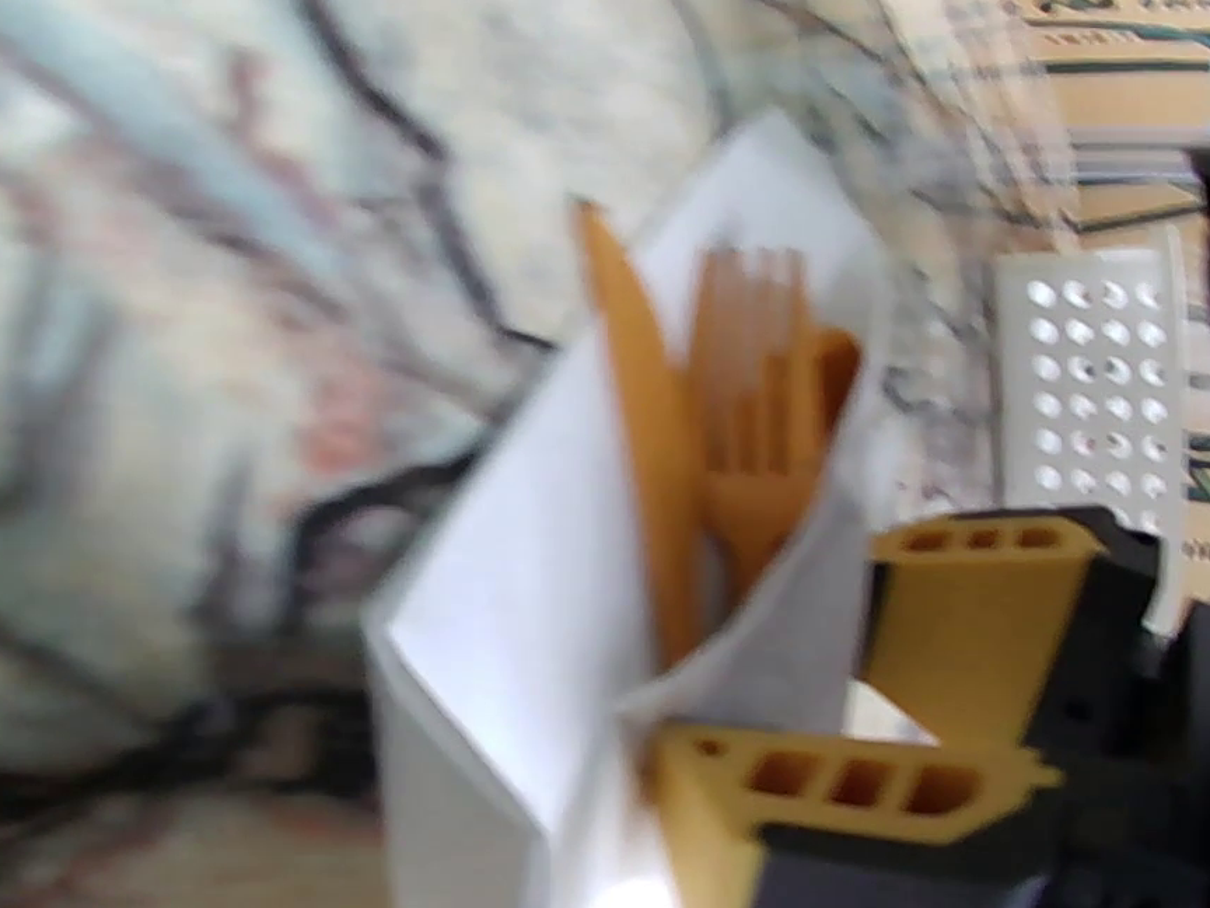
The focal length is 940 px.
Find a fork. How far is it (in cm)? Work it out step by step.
Position in the image: (754, 370)
Endpoints: (699, 431), (822, 415)
Apparent span = sqrt((822 - 699)^2 + (431 - 415)^2) = 124 px
Physical span ≈ 2.0 cm
Distance from the camera = focal length * physical span / apparent span = 940 * 2.0 / 124 = 15.2 cm
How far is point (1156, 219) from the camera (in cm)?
63.4
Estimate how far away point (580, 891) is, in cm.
13.3
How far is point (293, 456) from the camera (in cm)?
9.2
